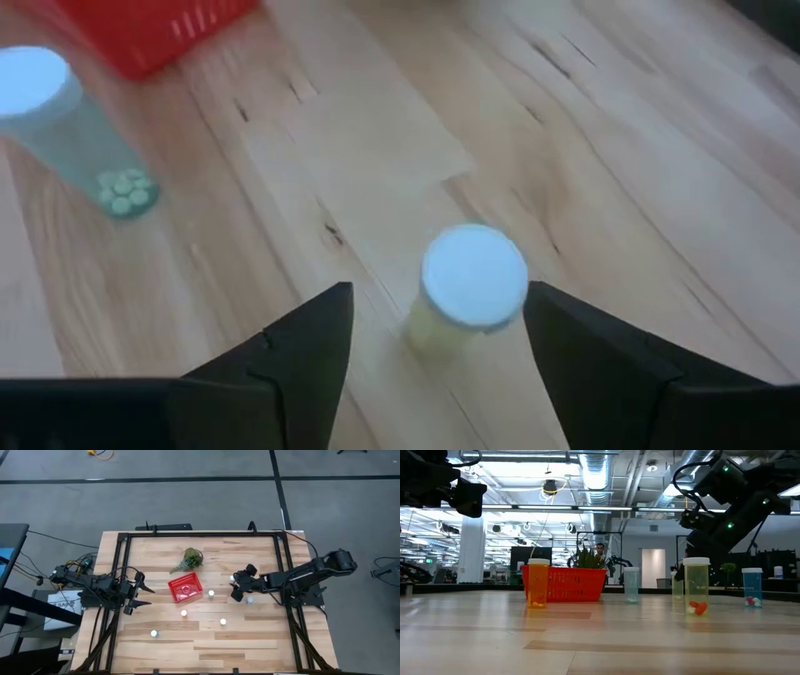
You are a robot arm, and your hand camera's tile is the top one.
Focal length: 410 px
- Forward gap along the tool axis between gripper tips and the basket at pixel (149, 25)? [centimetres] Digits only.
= 9.7
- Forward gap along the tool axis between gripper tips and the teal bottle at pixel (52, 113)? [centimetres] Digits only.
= 2.1
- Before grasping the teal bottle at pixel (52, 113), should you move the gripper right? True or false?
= False
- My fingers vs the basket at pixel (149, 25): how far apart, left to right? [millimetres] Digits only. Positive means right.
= -120
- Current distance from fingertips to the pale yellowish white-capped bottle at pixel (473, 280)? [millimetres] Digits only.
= 17
